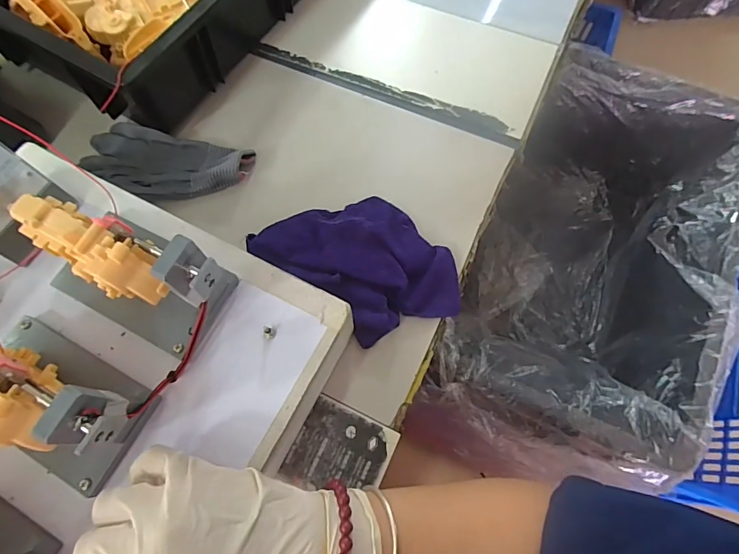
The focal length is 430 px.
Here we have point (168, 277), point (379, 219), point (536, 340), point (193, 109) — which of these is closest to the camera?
point (168, 277)

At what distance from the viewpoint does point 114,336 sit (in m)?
0.294

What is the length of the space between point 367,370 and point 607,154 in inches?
24.72

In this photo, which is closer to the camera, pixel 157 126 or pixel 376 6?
pixel 157 126

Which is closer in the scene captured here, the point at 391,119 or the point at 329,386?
the point at 329,386

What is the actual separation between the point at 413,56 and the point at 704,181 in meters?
0.446

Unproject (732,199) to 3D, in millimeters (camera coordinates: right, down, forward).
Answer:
(469, -101, 596)

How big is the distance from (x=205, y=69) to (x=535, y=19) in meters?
0.383

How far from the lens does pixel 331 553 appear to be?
0.786 ft

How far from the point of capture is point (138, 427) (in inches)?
10.64

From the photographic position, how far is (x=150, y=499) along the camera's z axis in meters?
0.217

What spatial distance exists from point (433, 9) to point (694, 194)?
1.419ft

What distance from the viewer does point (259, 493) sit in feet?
0.792

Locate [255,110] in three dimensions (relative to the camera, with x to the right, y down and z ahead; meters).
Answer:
(-0.124, -0.179, 0.457)

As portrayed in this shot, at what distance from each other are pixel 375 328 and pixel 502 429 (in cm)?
24.3

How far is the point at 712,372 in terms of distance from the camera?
0.504 meters

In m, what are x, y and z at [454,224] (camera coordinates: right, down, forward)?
(0.079, -0.050, 0.418)

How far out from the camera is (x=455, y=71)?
0.486 m

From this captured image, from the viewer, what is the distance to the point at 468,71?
483 mm

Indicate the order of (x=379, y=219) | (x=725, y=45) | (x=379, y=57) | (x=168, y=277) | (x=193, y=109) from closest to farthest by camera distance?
(x=168, y=277)
(x=379, y=219)
(x=193, y=109)
(x=379, y=57)
(x=725, y=45)

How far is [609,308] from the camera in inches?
29.77

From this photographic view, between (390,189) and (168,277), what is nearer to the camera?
(168,277)

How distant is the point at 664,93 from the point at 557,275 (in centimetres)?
31.3
